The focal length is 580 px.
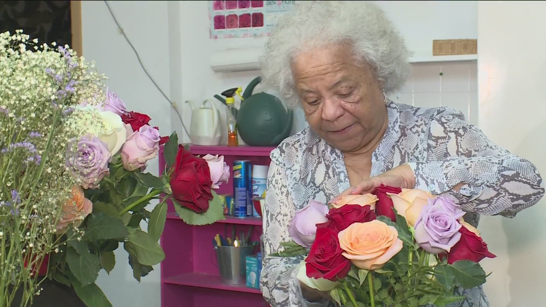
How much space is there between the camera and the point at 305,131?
1.44m

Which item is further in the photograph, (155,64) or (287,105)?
(155,64)

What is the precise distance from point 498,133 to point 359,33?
61 centimetres

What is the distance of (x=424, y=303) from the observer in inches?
30.2

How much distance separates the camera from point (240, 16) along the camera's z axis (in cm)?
310

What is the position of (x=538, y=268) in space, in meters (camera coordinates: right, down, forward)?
(0.68, 0.29, 1.48)

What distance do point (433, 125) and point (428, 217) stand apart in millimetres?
581

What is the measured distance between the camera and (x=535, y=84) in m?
1.55

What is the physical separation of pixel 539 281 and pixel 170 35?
89.7 inches

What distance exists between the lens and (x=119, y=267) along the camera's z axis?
3.04 meters

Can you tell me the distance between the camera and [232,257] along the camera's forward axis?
2.83 m

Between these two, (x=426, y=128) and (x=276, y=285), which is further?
(x=426, y=128)

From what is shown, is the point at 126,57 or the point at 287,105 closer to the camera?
the point at 287,105

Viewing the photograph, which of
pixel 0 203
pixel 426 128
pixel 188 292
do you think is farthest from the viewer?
pixel 188 292

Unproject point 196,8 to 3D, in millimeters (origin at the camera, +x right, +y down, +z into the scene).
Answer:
(-425, -807, 3213)

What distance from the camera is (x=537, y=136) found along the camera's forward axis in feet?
5.04

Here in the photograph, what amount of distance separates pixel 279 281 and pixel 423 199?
0.40 m

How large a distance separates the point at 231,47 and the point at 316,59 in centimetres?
189

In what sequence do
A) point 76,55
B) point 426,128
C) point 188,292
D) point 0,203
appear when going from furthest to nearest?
point 188,292
point 426,128
point 76,55
point 0,203

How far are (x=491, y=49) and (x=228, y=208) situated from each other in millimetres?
1603

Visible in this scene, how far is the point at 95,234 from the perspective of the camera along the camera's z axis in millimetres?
778

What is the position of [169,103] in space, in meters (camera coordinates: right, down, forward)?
(-0.57, -0.27, 3.14)

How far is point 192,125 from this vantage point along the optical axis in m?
2.96
